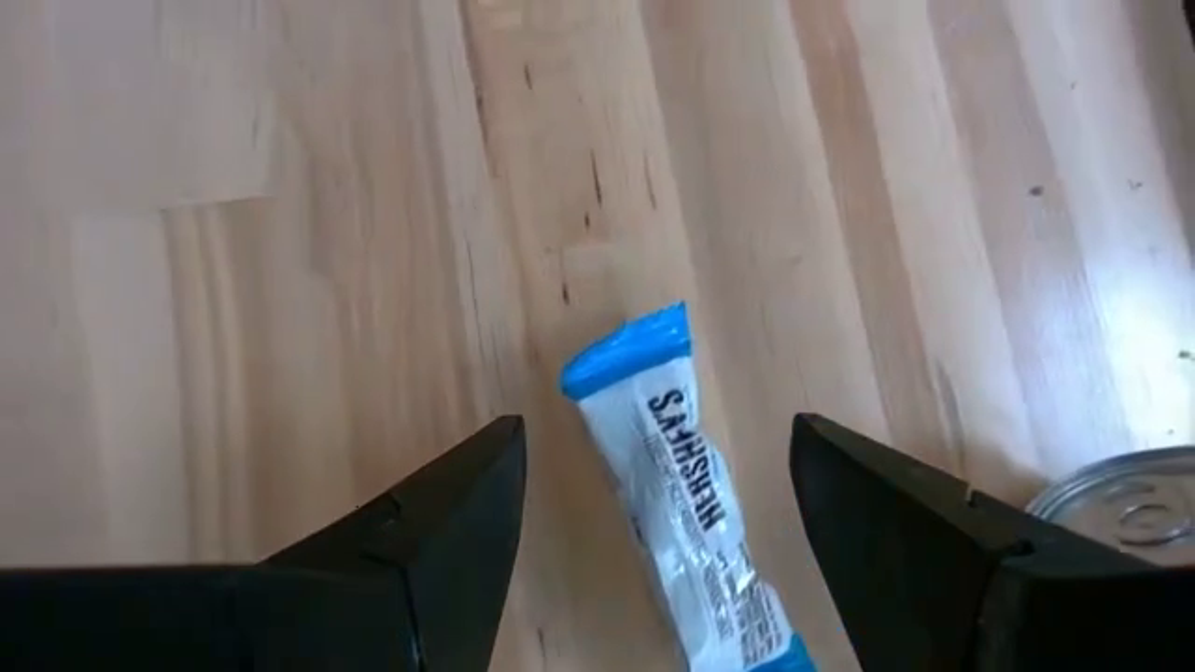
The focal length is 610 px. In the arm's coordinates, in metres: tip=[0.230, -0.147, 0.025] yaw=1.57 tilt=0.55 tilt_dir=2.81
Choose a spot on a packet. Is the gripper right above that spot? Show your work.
Packet: at (628, 379)
Where the gripper would land: (643, 438)
Offset right in the picture ≈ -0.004 m
Offset up in the picture ≈ 0.013 m
Picture right, in the arm's axes = (cos(yaw), sin(yaw)) = (cos(1.57), sin(1.57)) = (0.001, 1.000)
Picture up, in the arm's axes = (-sin(yaw), cos(yaw)) = (-1.000, 0.001)
Move = offset right * picture right + offset up * picture up = -0.004 * (0.001, 1.000) + 0.013 * (-1.000, 0.001) = (-0.013, -0.004) m
Target = tip + move = (0.230, -0.147) + (-0.013, -0.004) = (0.217, -0.151) m
Length of the move = sqrt((-0.013)^2 + (-0.004)^2) = 0.014 m
Lined up (within 0.02 m)? 0.014 < 0.02, so yes
